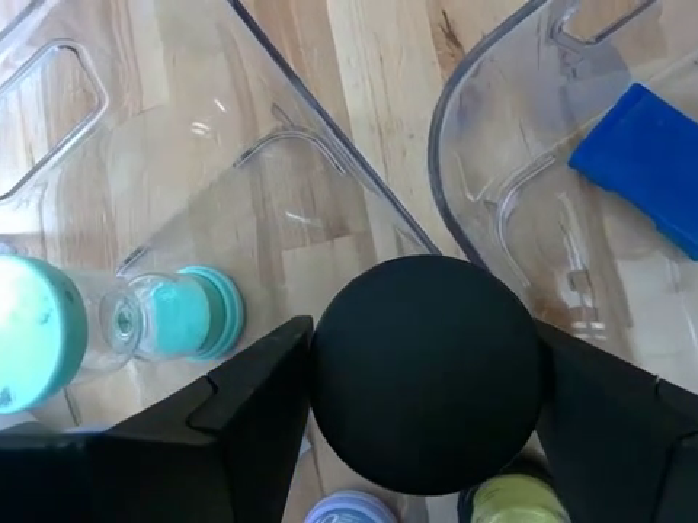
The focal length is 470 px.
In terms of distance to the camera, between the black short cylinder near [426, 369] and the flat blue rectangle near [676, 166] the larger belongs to the flat blue rectangle.
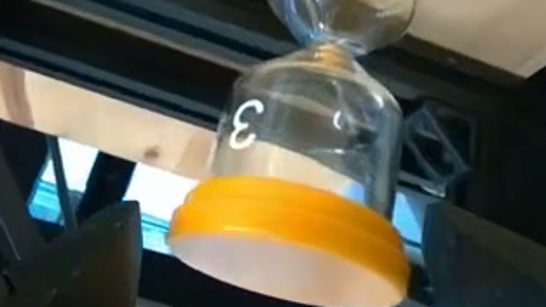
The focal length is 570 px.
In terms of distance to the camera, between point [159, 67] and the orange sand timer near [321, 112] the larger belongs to point [159, 67].
